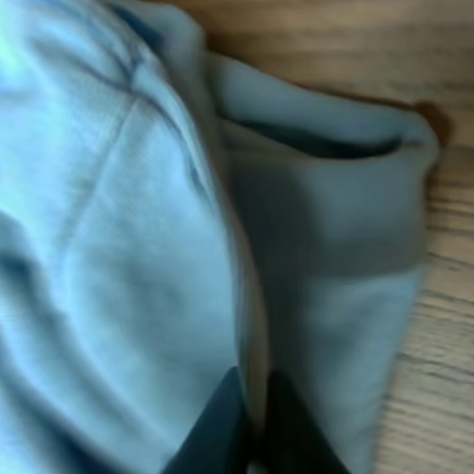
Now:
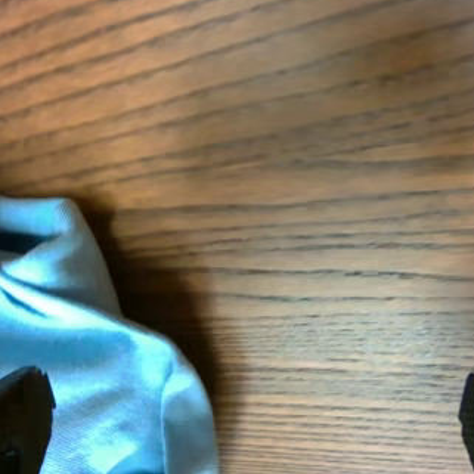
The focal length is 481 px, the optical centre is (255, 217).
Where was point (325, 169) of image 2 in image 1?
out of view
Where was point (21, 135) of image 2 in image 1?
[360, 23]
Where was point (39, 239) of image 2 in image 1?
[351, 151]
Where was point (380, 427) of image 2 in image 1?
out of view
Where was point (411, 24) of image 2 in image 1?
out of view
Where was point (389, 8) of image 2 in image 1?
out of view
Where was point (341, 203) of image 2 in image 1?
out of view
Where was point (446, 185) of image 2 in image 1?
out of view
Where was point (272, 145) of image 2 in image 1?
out of view
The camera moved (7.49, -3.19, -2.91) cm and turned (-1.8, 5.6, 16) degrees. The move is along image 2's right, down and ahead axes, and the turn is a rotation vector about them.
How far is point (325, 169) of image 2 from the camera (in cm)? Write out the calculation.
Same point in image 1: out of view, so can't triangulate
Depth by eye: about 13.7 cm
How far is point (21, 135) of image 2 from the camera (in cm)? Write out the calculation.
Same point in image 1: (360, 23)
Lens distortion: small
Without the rotation = (360, 23) rotated by (1.8, -5.6, -16) degrees = (254, -8)
Disparity in x = 254 - 21 = 233 px
Pixels from centre = 254 - 255 = -1 px
Depth = (focal length * move right - pixels from centre * move ahead) / disparity = (481 * 7.49 - (-1) * (-2.91)) / 233 = (3602.69 - 2.91) / 233 = 3599.78 / 233 = 15.4 cm
